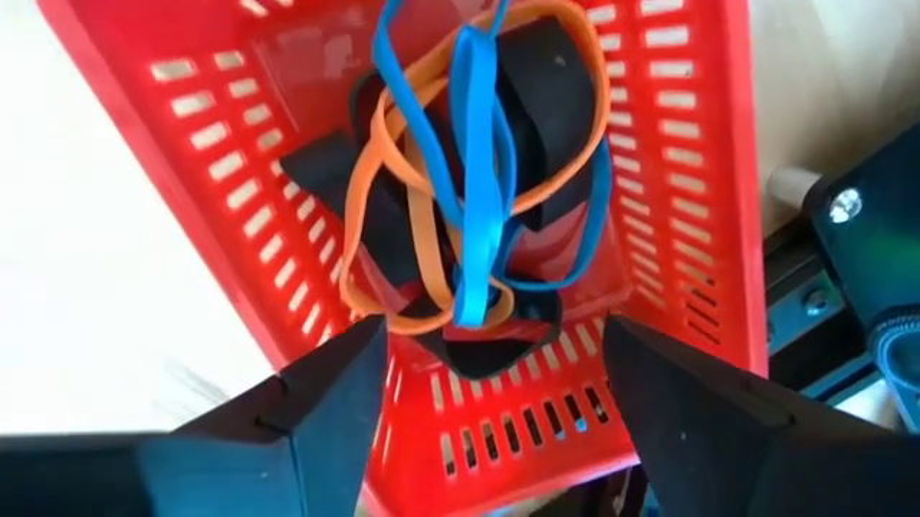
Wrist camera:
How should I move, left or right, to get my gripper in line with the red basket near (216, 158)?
left
